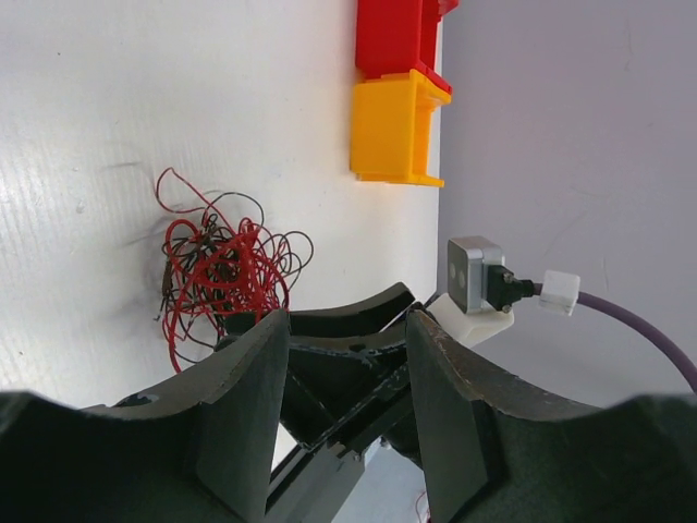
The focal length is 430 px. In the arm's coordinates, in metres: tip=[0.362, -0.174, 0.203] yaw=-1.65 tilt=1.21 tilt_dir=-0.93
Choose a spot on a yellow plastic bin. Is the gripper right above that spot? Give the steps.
Yellow plastic bin: pixel (395, 106)
Spot straight below the gripper: (47, 268)
Offset right in the image: about 0.331 m
Offset up in the image: about 0.121 m
Image right, in the arm's axes = (cos(yaw), sin(yaw)) = (cos(-1.65), sin(-1.65)) = (-0.079, -0.997)
Image up, in the arm's axes = (-sin(yaw), cos(yaw)) = (0.997, -0.079)
Move = offset right * image right + offset up * image up = 0.331 * (-0.079, -0.997) + 0.121 * (0.997, -0.079) = (0.094, -0.340) m
Target = tip + move = (0.362, -0.174) + (0.094, -0.340) = (0.456, -0.514) m
Distance to move = sqrt(0.094^2 + (-0.340)^2) = 0.353 m
Lined up (within 0.02 m)? 0.353 >= 0.02, so no
